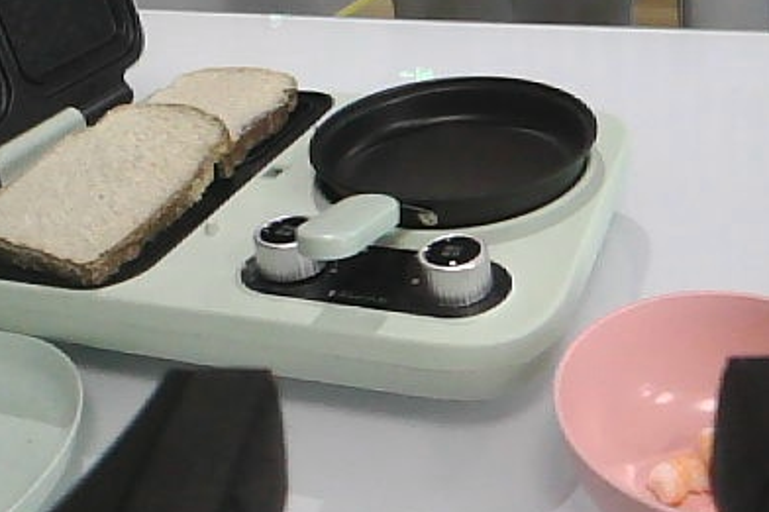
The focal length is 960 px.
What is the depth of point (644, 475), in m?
0.395
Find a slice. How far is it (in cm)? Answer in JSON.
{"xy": [116, 181], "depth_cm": 51.9}
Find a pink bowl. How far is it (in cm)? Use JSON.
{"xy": [640, 377], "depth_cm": 41.1}
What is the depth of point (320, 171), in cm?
52.2
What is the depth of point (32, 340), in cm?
48.6
